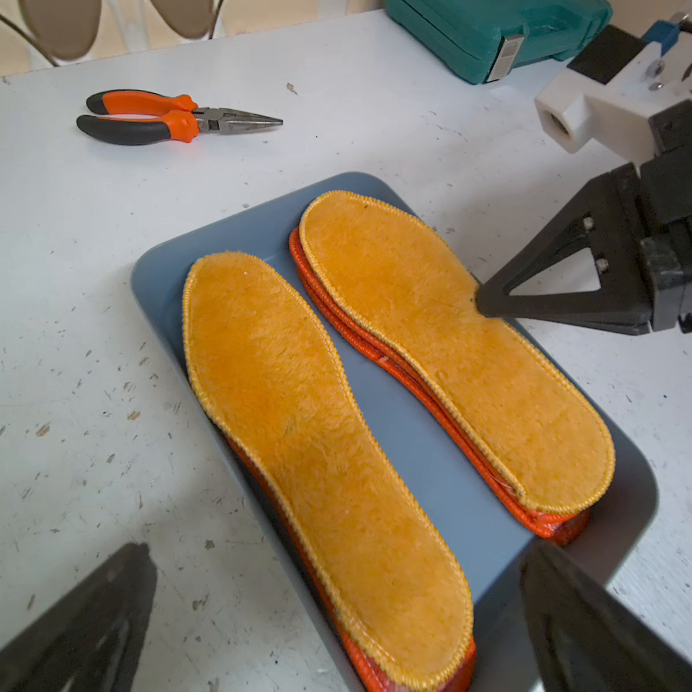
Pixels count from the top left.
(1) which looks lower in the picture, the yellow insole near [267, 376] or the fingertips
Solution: In the picture, the fingertips appear lower than the yellow insole near [267, 376].
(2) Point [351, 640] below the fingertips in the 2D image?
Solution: Yes.
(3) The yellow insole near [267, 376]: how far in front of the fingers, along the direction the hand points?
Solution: Still 0.119 metres.
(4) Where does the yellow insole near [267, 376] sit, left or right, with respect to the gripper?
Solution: I'd say left.
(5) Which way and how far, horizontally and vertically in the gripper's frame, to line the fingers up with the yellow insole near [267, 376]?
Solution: Move the gripper 0.040 metres to the left and 0.022 metres down.
